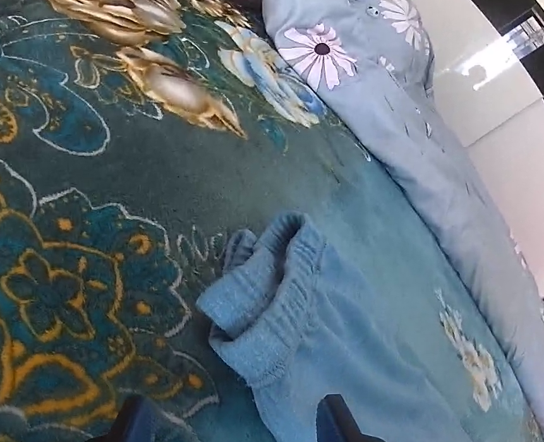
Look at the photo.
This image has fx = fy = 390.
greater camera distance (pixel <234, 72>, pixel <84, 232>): Pixel <234, 72>.
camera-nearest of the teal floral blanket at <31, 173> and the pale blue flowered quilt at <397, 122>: The teal floral blanket.
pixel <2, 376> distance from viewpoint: 106 millimetres.
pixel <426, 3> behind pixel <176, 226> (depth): 1294 millimetres.
